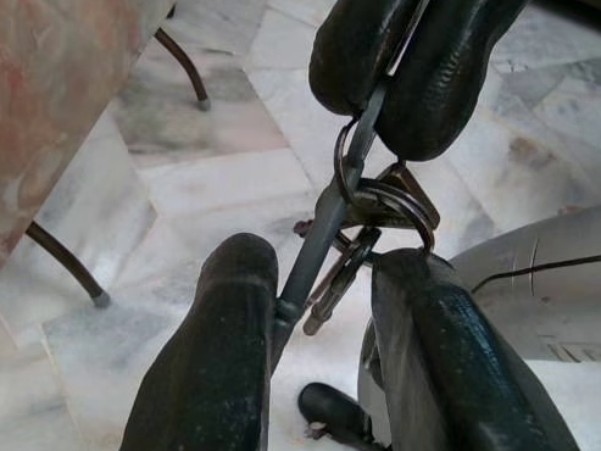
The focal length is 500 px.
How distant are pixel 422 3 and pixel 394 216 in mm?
43

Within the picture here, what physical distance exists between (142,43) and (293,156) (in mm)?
371

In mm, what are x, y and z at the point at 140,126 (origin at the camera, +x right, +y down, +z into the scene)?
(-324, -201, 997)

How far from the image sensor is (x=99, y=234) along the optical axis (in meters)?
0.875

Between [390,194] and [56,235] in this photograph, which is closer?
[390,194]

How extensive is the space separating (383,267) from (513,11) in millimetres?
55

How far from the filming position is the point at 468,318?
70 millimetres

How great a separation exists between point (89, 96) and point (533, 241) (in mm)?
590

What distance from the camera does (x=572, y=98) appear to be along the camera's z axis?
1.293m

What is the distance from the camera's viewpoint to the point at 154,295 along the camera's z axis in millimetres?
840

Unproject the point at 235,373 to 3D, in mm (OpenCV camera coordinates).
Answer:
(-8, 18, 60)

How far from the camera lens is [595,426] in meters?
0.865

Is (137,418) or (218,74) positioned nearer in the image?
(137,418)

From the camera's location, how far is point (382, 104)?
0.102 metres

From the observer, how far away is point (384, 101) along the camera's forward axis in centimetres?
10.2

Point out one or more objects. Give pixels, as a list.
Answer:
- keys (363, 230)

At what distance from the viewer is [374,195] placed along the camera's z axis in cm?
10.5

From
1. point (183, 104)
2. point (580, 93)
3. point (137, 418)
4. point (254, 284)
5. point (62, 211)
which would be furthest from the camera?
point (580, 93)
